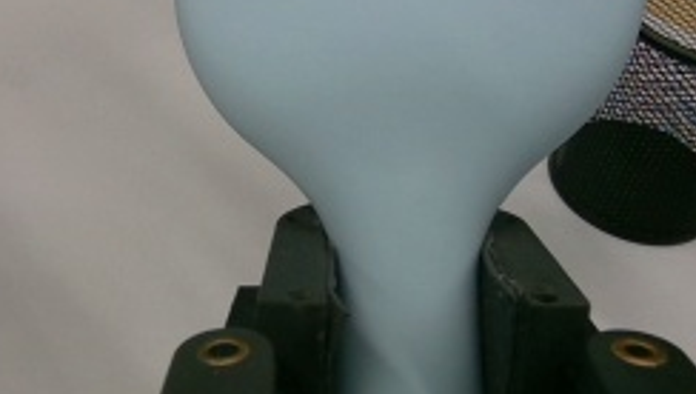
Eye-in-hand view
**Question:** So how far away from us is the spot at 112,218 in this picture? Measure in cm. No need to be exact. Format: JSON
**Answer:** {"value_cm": 28}

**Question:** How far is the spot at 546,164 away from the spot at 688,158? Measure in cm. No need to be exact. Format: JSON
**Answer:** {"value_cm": 8}

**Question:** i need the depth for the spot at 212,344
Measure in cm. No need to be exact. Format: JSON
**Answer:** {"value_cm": 7}

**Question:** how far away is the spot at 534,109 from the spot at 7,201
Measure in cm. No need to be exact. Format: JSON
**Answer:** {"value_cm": 27}

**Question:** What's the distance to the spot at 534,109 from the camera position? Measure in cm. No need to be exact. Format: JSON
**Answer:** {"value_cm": 7}

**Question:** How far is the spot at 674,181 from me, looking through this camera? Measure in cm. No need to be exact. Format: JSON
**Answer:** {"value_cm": 26}

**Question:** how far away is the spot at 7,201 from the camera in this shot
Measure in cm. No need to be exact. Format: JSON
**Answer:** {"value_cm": 28}

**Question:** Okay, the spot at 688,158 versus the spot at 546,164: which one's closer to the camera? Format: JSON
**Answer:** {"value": "spot at 688,158"}

